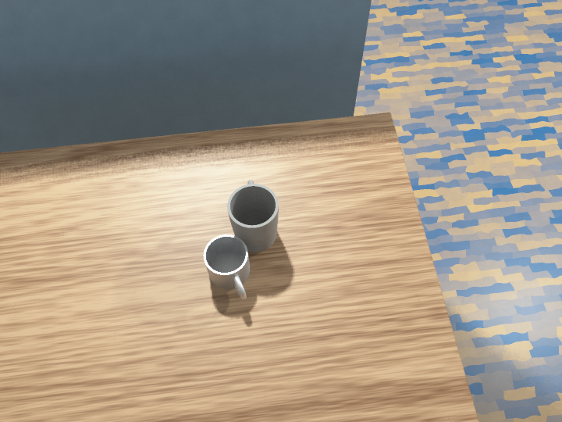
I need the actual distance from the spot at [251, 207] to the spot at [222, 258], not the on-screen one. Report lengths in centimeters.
Around 10.3 cm

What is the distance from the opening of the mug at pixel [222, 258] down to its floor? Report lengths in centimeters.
Around 5.6 cm

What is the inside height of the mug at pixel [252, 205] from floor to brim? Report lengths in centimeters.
Around 9.8 cm

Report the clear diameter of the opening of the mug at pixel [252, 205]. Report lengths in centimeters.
Around 7.5 cm

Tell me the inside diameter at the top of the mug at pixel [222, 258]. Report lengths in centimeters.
Around 6.6 cm

